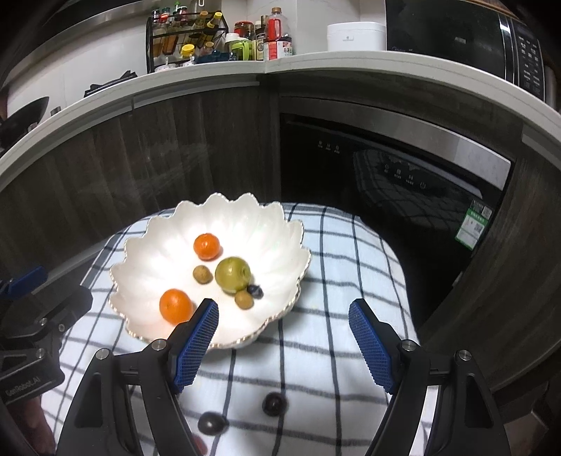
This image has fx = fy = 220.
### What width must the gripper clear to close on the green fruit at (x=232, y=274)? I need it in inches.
Around 1.9 in.

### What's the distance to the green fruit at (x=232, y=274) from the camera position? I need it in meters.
Around 0.263 m.

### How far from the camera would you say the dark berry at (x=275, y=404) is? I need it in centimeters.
Around 16.3 cm.

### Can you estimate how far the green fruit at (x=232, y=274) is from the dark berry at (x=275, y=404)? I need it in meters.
Around 0.161 m.

